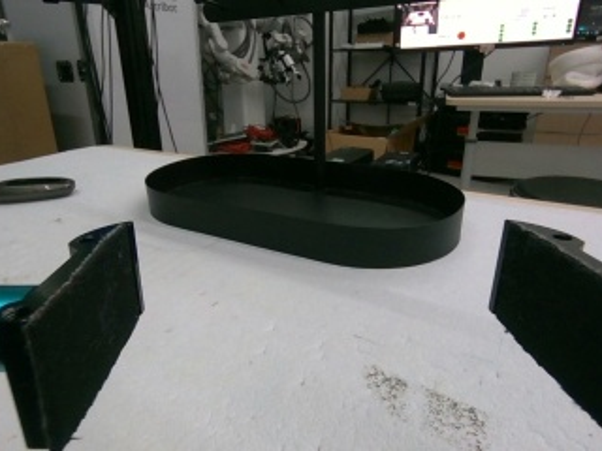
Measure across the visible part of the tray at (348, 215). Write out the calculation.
Actual size ≈ 25.5 cm
Opposite edges: (148, 192), (460, 227)
Size in pixels = √((460 − 148)² + (227 − 192)²) = 314 px
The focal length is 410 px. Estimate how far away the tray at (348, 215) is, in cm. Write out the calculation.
Distance from the camera = focal length × actual size ÷ size in pixels = 410 × 25.5 ÷ 314 = 33.3 cm
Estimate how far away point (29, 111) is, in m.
1.897
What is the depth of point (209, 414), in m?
0.168
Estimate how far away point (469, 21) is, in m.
1.500
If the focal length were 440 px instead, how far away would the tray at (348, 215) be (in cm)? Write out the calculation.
Distance from the camera = focal length × actual size ÷ size in pixels = 440 × 25.5 ÷ 314 = 35.7 cm
